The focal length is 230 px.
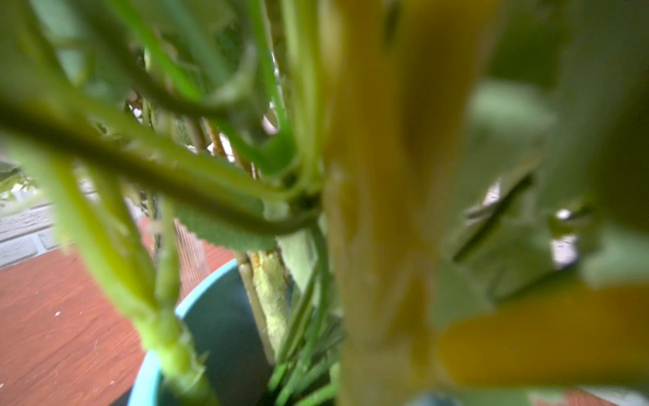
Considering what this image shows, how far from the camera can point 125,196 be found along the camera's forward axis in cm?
6.6

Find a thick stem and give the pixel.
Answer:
[379, 210]

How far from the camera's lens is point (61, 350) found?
0.28 meters

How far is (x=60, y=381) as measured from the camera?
0.24 metres

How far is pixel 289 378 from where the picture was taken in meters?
0.07

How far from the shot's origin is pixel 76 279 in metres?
0.38

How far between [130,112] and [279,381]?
5.37 inches

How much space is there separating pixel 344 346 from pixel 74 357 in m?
0.37

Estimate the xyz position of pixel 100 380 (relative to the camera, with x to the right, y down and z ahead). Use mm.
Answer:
(-231, 183, 245)

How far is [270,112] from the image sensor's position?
0.224 ft

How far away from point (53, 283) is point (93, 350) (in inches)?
7.75

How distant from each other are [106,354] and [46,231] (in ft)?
1.37

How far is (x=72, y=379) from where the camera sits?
247mm

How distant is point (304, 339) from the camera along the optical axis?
0.294 ft

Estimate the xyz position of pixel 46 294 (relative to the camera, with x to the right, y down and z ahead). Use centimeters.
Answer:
(-41.8, 13.8, 35.3)
